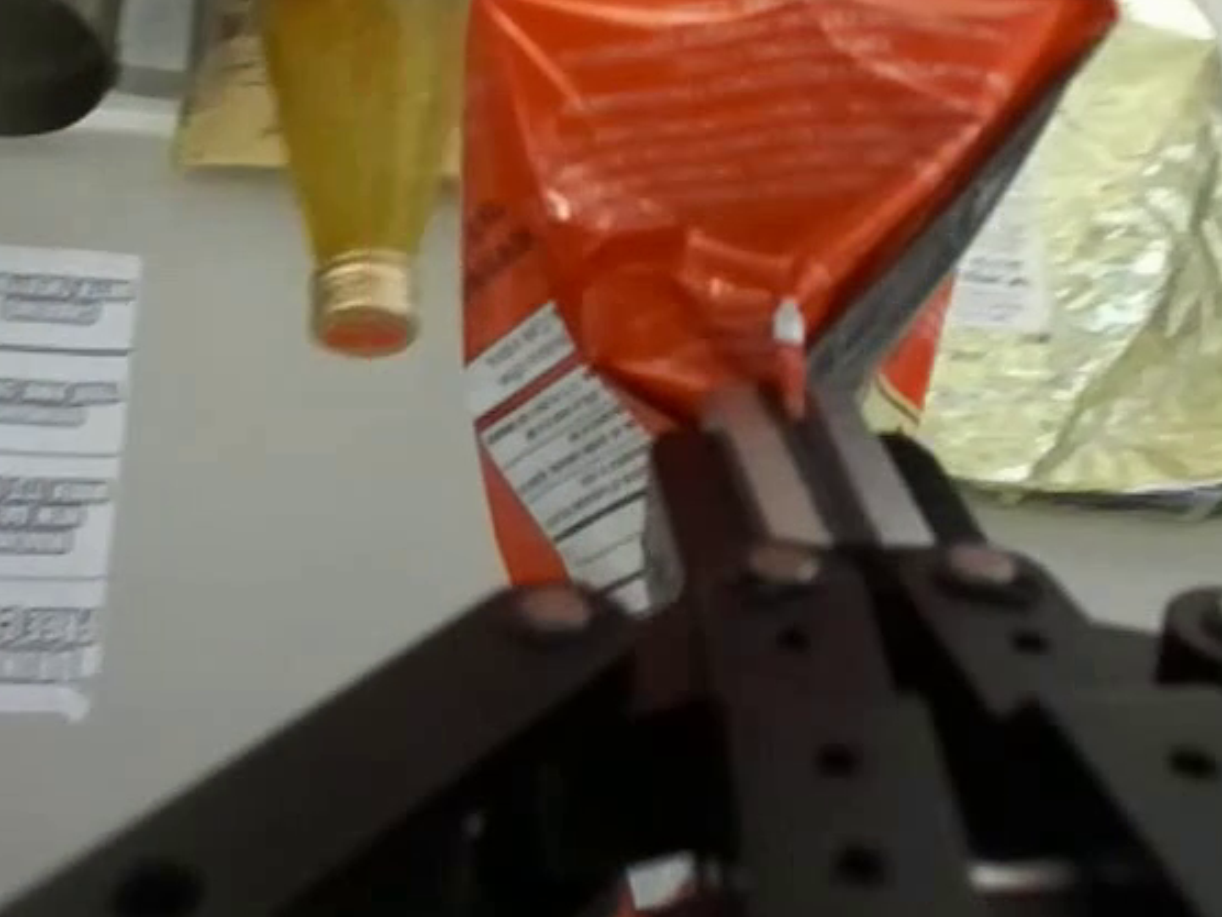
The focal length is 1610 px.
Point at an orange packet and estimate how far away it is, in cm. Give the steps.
Pixel: (765, 93)
Edges: (469, 54), (898, 337)
Size in pixels = √((898 − 469)² + (337 − 54)²) = 514 px
True size ≈ 5.3 cm
Distance from the camera = focal length × true size / size in pixels = 1610 × 5.3 / 514 = 16.6 cm
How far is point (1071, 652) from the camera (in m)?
0.119
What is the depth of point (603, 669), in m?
0.115
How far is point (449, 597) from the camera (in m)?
0.589
